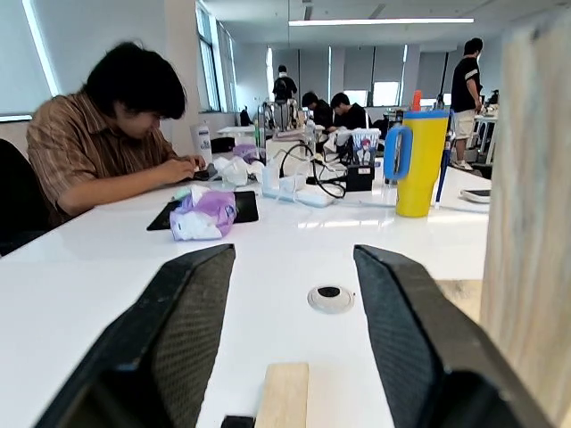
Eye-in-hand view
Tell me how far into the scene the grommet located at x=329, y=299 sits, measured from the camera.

I'd say 338 mm.

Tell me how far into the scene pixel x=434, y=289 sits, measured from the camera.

I'd say 62 mm.

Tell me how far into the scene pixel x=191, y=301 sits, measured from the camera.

I'd say 65 mm.

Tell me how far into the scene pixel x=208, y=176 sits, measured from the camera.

I'd say 1009 mm.

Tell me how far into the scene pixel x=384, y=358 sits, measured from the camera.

I'd say 71 mm.

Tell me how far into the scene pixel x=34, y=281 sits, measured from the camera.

I'd say 406 mm.

